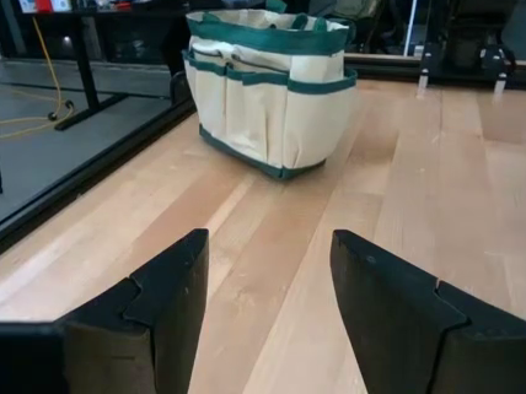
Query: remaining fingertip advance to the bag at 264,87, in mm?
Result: 269
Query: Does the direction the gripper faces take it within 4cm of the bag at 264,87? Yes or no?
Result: yes
